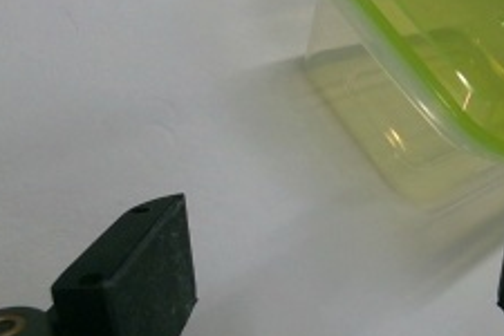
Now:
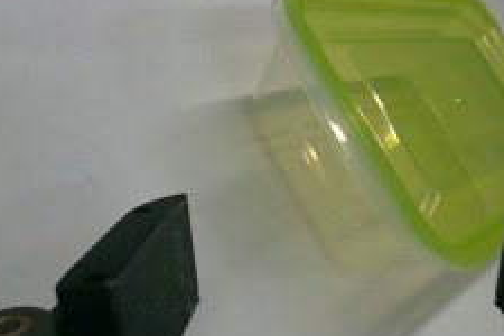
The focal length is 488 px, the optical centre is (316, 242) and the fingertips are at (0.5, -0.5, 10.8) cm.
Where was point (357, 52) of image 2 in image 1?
out of view
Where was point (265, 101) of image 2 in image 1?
[317, 58]
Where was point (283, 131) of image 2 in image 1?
[338, 82]
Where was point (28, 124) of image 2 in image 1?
[115, 90]
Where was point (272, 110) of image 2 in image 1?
[325, 66]
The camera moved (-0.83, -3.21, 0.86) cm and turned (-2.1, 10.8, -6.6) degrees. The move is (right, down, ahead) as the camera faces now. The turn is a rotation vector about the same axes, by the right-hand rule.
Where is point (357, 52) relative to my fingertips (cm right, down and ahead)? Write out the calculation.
Match in image 1: out of view, so can't triangulate
Estimated depth ≈ 16.5 cm
Right of the camera = (x − centre x) × depth / focal length = (357 − 316) × 16.5 / 488 = 1.4 cm
Down from the camera = (y − centre y) × depth / focal length = (52 − 242) × 16.5 / 488 = -6.4 cm
Offset = (right, down, depth) − fingertips = (1.4, -6.4, 16.5) − (0.5, -0.5, 10.8) = (0.9, -5.9, 5.7) cm
If I closed now, would that point be between the fingertips? no
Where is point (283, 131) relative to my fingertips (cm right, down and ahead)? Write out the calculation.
Match in image 1: (338, 82)
Lens distortion: small
Without the rotation = (338, 82) rotated by (2.1, -10.8, 6.6) degrees = (265, 59)
Parallax in y = 59 − 131 = -72 px
Pixels from centre = 59 − 242 = -183 px
Depth = (focal length × move down − pixels from centre × move ahead) / parallax = (488 × (-3.21) − (-183) × 0.86) / (-72) = (-1566.48 − (-157.38)) / (-72) = -1409.1 / (-72) = 19.6 cm
Right of the camera = (x − centre x) × depth / focal length = (283 − 316) × 19.6 / 488 = -1.3 cm
Down from the camera = (y − centre y) × depth / focal length = (131 − 242) × 19.6 / 488 = -4.5 cm
Offset = (right, down, depth) − fingertips = (-1.3, -4.5, 19.6) − (0.5, -0.5, 10.8) = (-1.8, -4.0, 8.8) cm
If I closed now, would that point be between the fingertips? no
